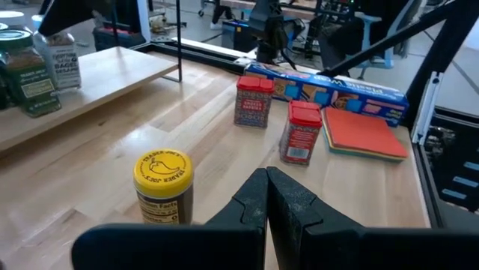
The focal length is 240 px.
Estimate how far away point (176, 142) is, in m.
0.407
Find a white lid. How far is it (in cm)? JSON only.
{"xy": [12, 18], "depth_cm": 35.1}
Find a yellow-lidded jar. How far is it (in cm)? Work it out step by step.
Pixel: (163, 167)
Opposite edges: (135, 186), (192, 186)
Size in pixels = 192 - 135 = 57 px
Real size ≈ 4.5 cm
Distance = focal length × real size / size in pixels = 240 × 4.5 / 57 = 18.9 cm
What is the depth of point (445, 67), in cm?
49.0
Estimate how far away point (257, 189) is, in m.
0.081
